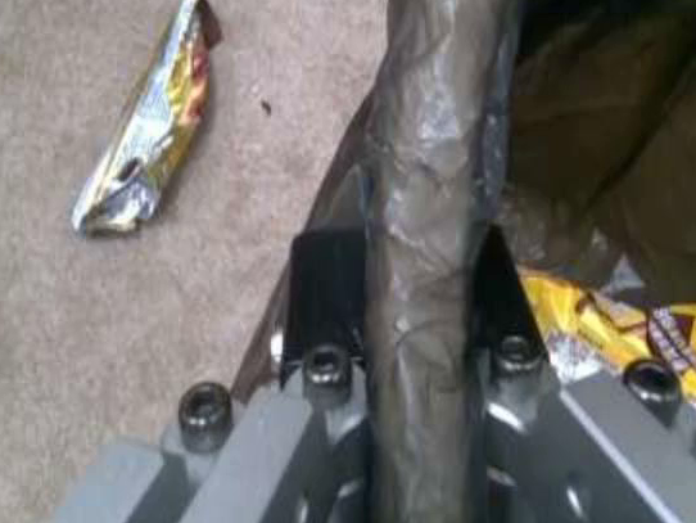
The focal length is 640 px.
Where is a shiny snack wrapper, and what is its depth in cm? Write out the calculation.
Pixel: (121, 195)
Edge pixels: (102, 233), (213, 15)
Apparent size = √((213 - 102)² + (233 - 15)²) = 245 px
Physical size ≈ 18.6 cm
Distance = focal length · physical size / apparent size = 640 · 18.6 / 245 = 48.6 cm
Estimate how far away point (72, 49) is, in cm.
54.9
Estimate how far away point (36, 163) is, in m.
0.484
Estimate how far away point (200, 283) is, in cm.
44.2
